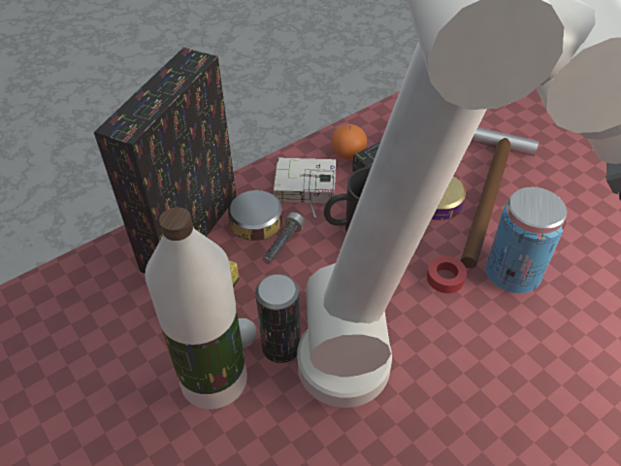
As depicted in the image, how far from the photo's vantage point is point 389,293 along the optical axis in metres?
0.69

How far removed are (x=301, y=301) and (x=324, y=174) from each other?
24.4cm

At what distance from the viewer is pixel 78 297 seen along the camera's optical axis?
93.4 cm

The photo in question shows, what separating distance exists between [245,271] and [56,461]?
1.178 feet

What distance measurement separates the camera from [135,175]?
31.03 inches

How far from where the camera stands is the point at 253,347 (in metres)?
0.88

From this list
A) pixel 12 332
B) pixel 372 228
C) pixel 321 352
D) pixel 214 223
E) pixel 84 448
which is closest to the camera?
pixel 372 228

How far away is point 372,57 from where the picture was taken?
275.7cm

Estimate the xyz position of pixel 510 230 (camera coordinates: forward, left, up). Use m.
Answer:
(0.854, -0.268, 0.003)

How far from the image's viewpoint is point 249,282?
3.120 ft

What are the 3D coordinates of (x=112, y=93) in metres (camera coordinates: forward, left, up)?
(2.597, 0.808, 0.567)

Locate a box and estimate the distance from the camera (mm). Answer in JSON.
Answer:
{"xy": [170, 150], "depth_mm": 830}

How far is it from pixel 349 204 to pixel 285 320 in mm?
248

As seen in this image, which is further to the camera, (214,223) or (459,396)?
(214,223)

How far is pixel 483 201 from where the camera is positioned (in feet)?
3.36

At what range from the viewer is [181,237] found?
2.011 feet

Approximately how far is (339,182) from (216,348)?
1.506 feet

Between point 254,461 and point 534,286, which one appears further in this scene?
point 534,286
